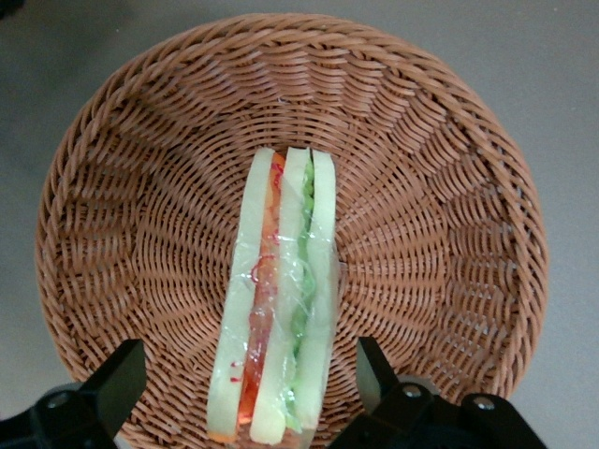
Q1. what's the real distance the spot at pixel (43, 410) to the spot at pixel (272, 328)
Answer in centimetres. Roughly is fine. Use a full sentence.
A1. The distance separating the spot at pixel (43, 410) and the spot at pixel (272, 328) is roughly 8 cm.

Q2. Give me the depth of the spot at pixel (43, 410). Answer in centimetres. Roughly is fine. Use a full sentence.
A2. The distance from the camera to the spot at pixel (43, 410) comes out to 10 cm.

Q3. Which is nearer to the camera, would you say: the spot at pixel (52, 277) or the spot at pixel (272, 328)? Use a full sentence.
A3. Of the two, the spot at pixel (52, 277) and the spot at pixel (272, 328), the one nearest the camera is the spot at pixel (272, 328).

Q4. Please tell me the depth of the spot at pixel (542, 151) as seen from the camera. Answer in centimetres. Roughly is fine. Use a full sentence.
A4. Relative to the camera, the spot at pixel (542, 151) sits at a depth of 23 cm.

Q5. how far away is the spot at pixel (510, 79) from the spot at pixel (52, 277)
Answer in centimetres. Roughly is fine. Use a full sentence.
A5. The real-world distance between the spot at pixel (52, 277) and the spot at pixel (510, 79) is approximately 31 cm.

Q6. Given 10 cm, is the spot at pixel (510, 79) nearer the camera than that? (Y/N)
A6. N

